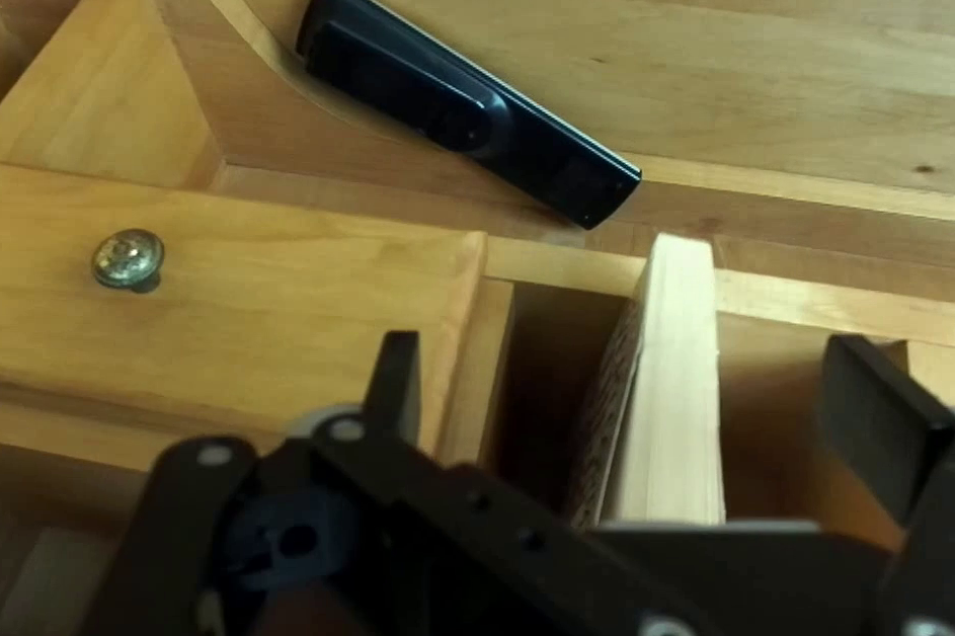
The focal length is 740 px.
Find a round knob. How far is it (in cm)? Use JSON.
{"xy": [127, 258], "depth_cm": 22.5}
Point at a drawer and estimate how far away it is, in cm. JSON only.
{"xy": [249, 305], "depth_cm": 23.4}
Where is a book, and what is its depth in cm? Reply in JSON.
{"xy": [684, 386], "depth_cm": 19.6}
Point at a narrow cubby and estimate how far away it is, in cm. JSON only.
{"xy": [556, 346], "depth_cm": 29.0}
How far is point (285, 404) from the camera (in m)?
0.217
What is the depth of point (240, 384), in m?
0.221
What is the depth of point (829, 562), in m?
0.090
